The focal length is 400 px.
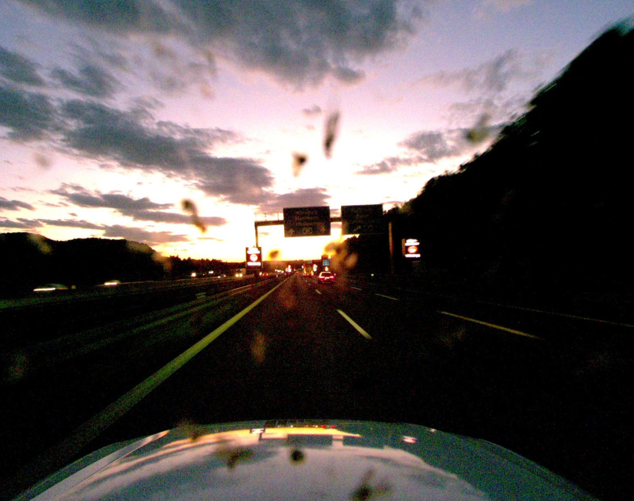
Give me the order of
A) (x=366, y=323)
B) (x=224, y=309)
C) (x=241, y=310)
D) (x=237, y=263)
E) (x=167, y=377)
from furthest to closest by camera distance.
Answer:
(x=237, y=263) > (x=241, y=310) > (x=224, y=309) > (x=366, y=323) > (x=167, y=377)

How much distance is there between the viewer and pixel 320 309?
1602 cm

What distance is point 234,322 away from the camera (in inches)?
473

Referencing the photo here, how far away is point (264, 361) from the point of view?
265 inches

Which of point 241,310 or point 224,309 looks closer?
point 224,309

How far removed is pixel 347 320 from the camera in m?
12.3

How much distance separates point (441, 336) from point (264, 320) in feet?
19.0

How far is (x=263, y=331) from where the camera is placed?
10.1 metres

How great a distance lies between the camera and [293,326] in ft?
35.9

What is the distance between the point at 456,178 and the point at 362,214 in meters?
10.6

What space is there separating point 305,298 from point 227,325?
39.2ft

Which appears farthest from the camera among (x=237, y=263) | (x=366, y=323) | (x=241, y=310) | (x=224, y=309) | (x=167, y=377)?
(x=237, y=263)

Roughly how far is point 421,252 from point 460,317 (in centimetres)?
3113

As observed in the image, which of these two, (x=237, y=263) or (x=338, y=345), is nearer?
(x=338, y=345)

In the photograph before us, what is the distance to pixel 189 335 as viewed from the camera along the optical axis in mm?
9562

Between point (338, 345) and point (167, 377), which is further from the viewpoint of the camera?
point (338, 345)

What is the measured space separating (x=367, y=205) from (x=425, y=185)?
37.4ft

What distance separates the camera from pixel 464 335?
9245 mm

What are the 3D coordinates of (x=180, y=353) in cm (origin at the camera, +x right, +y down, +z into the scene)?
(-257, 192, 725)

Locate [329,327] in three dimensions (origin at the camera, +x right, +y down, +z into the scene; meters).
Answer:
(0.33, 2.07, 10.76)

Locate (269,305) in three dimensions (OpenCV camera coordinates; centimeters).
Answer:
(-221, 252, 1823)

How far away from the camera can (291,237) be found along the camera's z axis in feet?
153

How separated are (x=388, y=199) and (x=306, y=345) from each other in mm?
40567
